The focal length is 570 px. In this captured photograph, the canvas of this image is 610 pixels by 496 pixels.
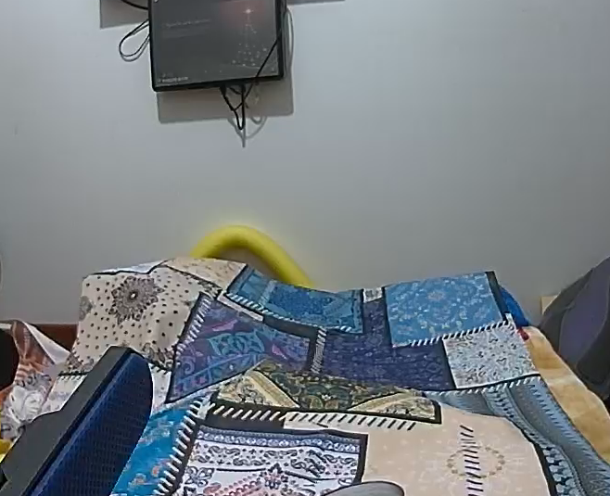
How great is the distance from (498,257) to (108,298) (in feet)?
3.977

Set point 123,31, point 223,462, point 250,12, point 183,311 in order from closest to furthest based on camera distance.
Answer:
point 223,462 < point 183,311 < point 250,12 < point 123,31

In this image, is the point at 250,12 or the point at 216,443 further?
the point at 250,12

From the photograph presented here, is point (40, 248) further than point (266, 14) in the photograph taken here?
Yes

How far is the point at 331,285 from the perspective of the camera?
176.2cm

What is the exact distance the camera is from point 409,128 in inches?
63.82

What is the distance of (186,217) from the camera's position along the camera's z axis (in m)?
1.743

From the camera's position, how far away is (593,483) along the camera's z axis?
0.436 m

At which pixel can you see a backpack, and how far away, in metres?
(591, 325), 1.461 metres

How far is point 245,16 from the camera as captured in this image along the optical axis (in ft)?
4.927

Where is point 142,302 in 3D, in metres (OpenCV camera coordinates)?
(-0.260, 0.089, 0.887)

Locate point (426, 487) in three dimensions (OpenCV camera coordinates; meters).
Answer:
(0.101, 0.212, 0.466)

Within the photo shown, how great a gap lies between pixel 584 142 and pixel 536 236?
0.334 metres

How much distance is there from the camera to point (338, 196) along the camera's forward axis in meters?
1.690

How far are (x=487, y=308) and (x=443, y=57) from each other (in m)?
0.912

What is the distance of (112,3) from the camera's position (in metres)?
1.588

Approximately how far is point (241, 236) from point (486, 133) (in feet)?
2.590

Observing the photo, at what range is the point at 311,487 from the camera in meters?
0.489
